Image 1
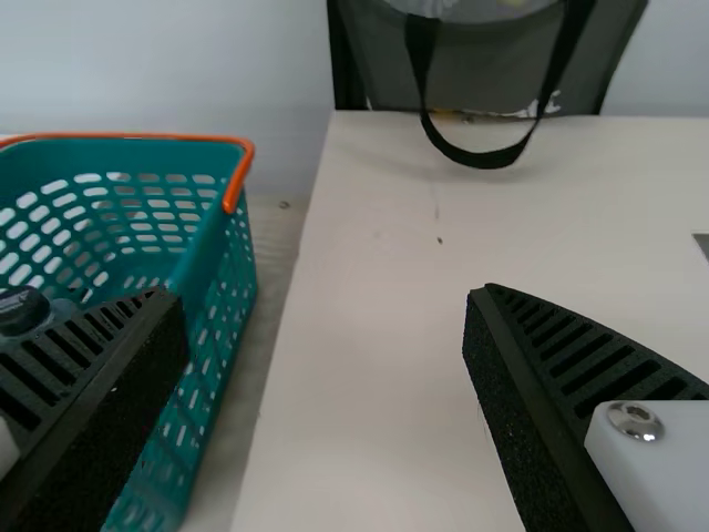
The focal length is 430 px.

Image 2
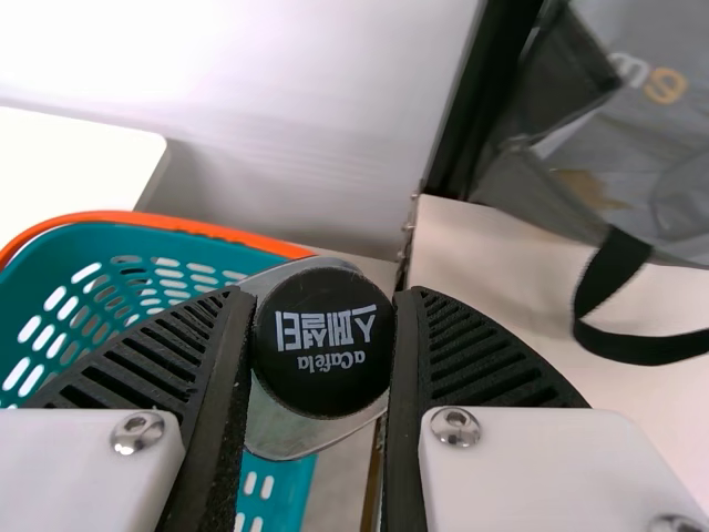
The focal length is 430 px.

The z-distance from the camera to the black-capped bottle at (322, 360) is 11.1 cm.
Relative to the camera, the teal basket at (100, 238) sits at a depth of 37.2 cm.
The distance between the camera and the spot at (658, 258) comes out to 26.4 cm.
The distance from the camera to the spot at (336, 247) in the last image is 90.3 cm.
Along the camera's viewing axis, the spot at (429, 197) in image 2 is 46.8 cm out.
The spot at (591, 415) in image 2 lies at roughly 7.0 cm from the camera.
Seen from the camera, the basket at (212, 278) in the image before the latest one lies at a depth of 37.1 cm.
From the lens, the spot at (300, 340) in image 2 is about 11.1 cm away.
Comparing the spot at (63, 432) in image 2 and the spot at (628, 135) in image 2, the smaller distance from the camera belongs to the spot at (63, 432) in image 2.
